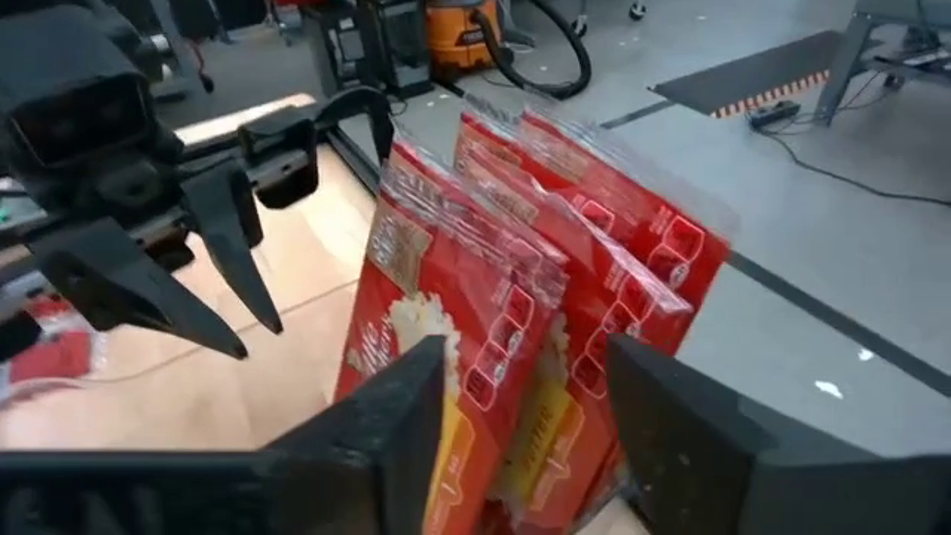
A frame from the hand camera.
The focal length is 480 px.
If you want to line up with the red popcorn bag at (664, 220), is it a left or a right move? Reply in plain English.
Hmm, right.
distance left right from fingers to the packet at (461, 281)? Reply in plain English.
Approximately 1.6 cm left.
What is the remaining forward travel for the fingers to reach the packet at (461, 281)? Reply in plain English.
Close to 6.3 cm.
